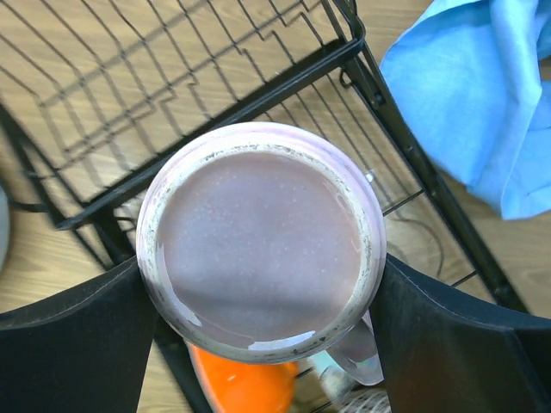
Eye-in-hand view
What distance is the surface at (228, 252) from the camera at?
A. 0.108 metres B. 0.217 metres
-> A
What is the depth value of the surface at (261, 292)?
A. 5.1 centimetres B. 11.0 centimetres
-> B
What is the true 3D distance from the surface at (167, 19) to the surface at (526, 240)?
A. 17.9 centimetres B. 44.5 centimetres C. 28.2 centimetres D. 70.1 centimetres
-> B
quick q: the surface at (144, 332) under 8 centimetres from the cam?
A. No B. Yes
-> A
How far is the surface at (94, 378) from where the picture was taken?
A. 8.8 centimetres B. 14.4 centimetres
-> A
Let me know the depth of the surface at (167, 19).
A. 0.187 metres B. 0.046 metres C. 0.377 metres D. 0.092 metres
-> C
